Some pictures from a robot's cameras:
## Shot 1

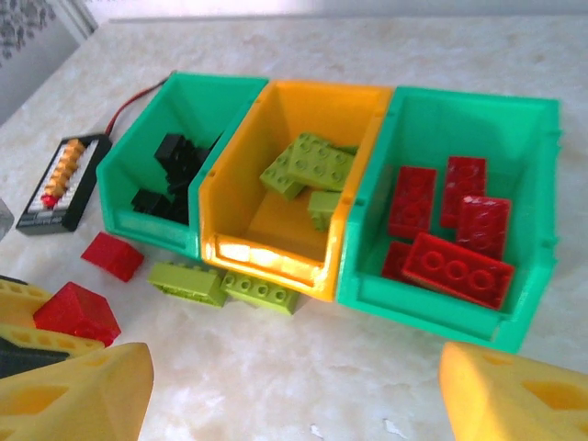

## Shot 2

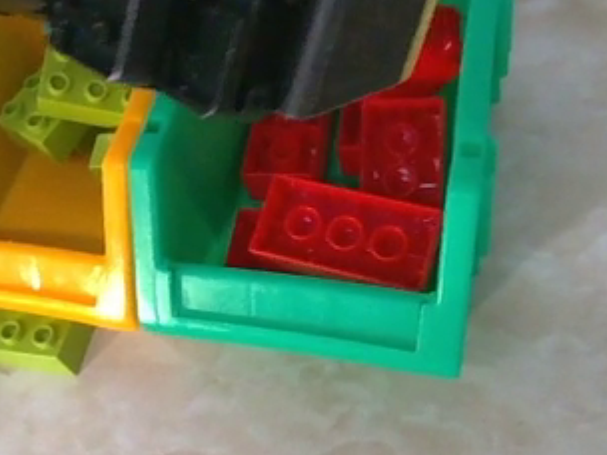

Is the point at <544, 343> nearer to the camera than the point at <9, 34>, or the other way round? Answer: the point at <544, 343>
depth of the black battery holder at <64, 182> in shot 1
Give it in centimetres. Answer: about 43.0 cm
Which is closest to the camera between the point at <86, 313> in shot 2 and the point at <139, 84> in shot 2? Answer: the point at <139, 84> in shot 2
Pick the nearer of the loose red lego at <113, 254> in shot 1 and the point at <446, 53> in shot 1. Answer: the loose red lego at <113, 254> in shot 1
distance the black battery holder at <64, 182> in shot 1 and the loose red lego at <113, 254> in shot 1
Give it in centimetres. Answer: about 16.2 cm
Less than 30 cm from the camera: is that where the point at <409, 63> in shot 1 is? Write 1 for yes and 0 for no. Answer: 0
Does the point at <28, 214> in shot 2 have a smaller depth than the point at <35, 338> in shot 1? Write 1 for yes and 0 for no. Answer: 0
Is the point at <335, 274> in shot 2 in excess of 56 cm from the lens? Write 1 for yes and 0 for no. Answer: 0
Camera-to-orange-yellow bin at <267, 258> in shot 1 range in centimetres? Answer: about 28.3 cm
